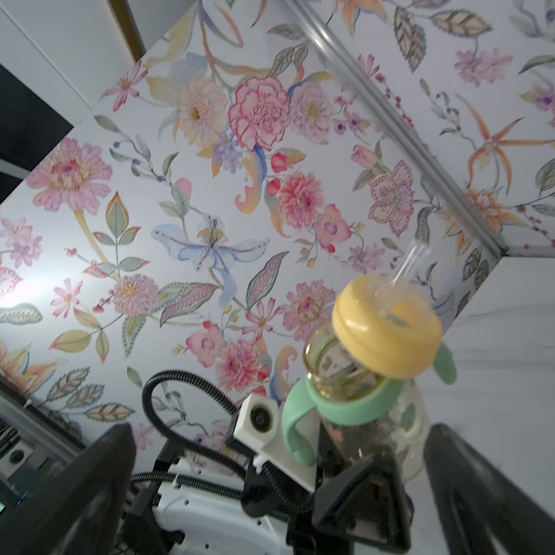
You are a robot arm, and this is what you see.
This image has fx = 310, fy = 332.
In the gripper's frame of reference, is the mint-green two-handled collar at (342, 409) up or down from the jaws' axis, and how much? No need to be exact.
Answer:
down by 6 centimetres
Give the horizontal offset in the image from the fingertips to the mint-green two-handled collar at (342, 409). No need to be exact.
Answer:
right by 4 centimetres
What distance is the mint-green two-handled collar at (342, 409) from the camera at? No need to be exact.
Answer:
roughly 18 centimetres
